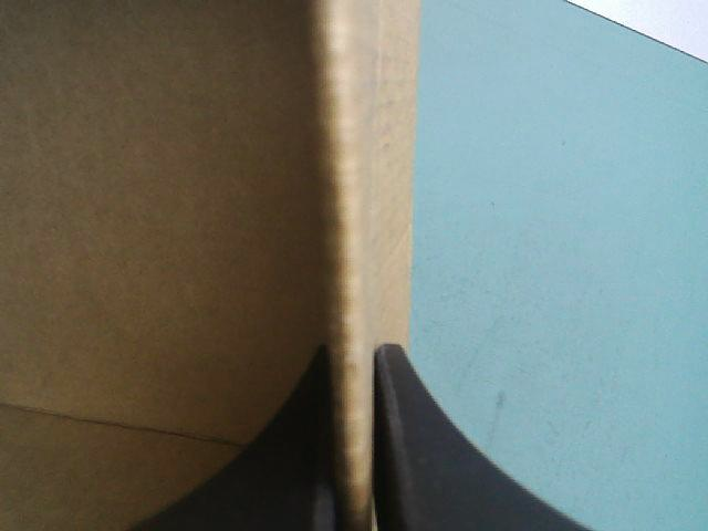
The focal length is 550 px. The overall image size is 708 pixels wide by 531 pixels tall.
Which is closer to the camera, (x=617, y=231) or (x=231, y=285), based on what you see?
(x=231, y=285)

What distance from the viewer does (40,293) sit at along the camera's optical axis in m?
0.192

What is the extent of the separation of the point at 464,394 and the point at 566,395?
0.077 m

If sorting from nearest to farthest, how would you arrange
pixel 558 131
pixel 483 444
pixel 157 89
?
pixel 157 89 < pixel 483 444 < pixel 558 131

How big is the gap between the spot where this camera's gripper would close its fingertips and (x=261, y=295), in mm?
67

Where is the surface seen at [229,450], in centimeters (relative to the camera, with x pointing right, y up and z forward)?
(-4.3, -7.4, 19.3)

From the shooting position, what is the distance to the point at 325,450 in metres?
0.078

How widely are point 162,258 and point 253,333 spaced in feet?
0.130

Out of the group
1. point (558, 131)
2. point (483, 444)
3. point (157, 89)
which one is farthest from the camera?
point (558, 131)

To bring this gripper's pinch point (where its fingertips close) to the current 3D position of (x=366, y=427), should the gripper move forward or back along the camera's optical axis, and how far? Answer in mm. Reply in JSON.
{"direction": "back", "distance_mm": 25}

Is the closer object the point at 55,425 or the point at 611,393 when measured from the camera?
the point at 55,425

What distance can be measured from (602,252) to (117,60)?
376mm

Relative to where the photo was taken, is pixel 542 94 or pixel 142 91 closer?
pixel 142 91

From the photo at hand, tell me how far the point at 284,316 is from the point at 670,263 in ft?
1.231

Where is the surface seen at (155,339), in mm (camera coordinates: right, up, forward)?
(-68, -34, 190)

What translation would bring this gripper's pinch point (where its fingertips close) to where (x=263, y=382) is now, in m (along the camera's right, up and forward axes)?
(-0.032, -0.017, 0.065)

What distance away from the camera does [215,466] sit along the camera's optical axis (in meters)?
0.187

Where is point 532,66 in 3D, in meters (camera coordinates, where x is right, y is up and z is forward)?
(0.151, 0.145, 0.461)

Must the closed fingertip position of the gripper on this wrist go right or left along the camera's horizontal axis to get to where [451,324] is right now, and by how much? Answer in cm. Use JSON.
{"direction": "right", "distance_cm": 6.9}

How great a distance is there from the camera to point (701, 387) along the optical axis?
41.4 cm

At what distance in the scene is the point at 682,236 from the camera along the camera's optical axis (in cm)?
44.5

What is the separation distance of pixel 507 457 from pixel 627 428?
3.77 inches

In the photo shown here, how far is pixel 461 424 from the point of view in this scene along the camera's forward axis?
37.1cm

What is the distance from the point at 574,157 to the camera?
44.5 cm

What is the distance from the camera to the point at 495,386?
0.383 meters

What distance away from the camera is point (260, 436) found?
82 millimetres

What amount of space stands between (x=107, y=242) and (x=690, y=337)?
423 mm
